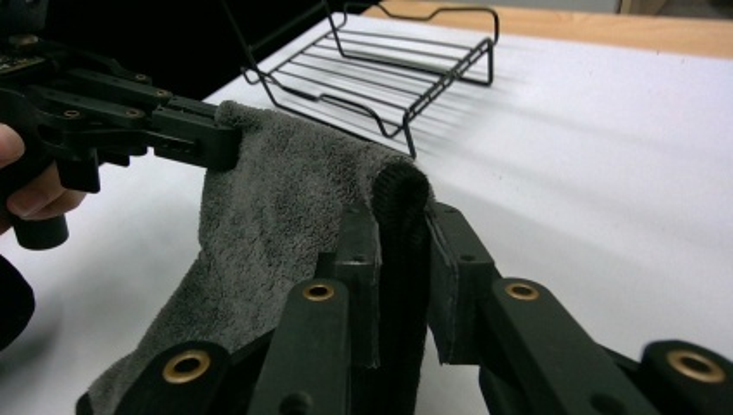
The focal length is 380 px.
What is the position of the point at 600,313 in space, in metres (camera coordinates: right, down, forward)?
(0.112, 0.050, 0.177)

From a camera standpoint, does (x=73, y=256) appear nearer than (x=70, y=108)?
No

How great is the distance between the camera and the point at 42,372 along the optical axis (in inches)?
9.57

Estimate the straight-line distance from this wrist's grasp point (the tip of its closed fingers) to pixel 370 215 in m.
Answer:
0.016

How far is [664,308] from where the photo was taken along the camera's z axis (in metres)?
0.171

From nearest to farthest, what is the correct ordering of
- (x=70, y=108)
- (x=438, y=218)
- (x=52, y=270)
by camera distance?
1. (x=438, y=218)
2. (x=70, y=108)
3. (x=52, y=270)

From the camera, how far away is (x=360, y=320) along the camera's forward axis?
3.09 inches

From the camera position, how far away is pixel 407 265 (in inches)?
3.75

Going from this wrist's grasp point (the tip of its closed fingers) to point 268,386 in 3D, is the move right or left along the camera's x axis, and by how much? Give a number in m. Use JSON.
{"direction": "left", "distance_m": 0.022}

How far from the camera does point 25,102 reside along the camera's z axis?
6.01 inches

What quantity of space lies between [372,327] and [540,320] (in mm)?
33

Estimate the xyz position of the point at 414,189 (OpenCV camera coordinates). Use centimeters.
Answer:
(1.3, -0.5, 9.8)

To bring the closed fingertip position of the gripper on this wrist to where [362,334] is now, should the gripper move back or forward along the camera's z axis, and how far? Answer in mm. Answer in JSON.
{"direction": "back", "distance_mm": 33}

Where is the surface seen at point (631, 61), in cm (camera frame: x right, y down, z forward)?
(21.1, -11.6, 29.4)

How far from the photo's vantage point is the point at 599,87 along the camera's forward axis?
28.4cm

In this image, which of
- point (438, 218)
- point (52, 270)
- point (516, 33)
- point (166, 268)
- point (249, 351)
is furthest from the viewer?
point (516, 33)

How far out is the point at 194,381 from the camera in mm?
53

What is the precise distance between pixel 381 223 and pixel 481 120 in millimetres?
230

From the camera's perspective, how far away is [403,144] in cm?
30.1

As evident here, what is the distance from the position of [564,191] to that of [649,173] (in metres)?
0.048

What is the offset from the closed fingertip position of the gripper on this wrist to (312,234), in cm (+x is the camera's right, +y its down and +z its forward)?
(-2.8, 0.1, 2.4)

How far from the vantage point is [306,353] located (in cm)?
5.5

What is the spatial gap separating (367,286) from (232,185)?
0.124 metres

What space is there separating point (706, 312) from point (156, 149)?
260 mm

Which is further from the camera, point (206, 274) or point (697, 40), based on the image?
point (697, 40)

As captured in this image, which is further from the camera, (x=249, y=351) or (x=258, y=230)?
(x=258, y=230)

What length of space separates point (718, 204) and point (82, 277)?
43.0 centimetres
